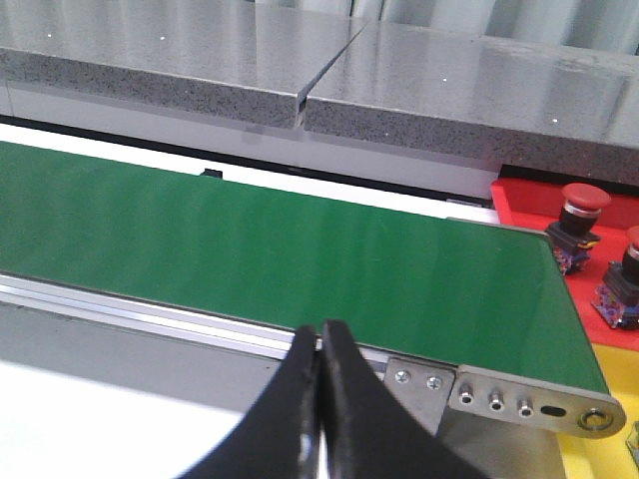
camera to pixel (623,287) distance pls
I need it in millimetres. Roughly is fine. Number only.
373
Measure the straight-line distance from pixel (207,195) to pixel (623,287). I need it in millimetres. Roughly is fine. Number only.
320
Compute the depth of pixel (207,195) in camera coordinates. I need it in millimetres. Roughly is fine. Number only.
366
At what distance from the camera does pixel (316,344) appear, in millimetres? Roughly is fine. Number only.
100
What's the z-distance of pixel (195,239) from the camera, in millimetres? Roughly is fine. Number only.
315
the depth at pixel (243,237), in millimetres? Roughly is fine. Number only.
324
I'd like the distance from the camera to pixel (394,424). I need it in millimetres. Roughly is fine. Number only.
72
